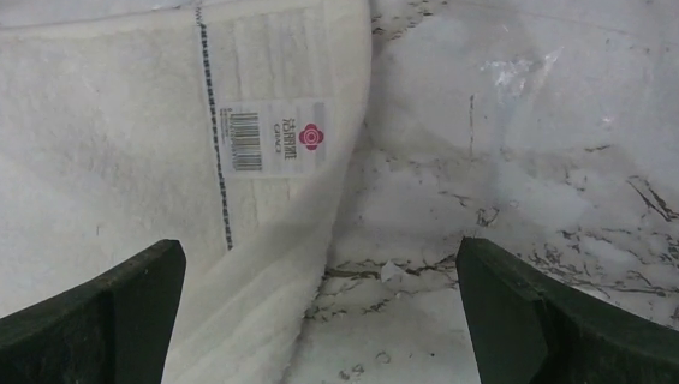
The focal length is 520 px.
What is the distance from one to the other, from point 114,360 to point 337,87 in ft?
0.413

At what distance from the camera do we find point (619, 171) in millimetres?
181

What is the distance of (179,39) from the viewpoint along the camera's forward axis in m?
0.205

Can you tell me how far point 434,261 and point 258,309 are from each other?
3.01 inches

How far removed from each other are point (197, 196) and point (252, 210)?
0.081 ft

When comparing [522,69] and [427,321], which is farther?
[427,321]

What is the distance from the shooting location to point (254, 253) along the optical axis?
216 millimetres

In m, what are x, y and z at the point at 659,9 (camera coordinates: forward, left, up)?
(0.169, -0.106, 0.061)

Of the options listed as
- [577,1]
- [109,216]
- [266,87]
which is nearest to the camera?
[577,1]

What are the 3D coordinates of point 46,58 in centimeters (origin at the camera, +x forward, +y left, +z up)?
(21.9, 12.4, 5.7)

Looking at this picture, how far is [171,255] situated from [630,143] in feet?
0.506

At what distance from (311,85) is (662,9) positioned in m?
0.123

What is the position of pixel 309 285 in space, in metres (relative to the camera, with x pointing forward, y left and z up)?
(0.213, 0.012, -0.038)

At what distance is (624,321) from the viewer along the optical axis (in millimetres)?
85

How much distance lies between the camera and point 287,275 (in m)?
0.214

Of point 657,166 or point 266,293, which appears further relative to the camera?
point 266,293

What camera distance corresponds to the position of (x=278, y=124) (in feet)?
0.667

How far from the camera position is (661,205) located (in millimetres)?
180

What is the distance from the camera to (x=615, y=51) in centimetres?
17.4

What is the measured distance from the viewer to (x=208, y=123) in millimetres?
209

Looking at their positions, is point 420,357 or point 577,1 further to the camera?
point 420,357

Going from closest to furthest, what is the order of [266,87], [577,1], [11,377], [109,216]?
1. [11,377]
2. [577,1]
3. [266,87]
4. [109,216]
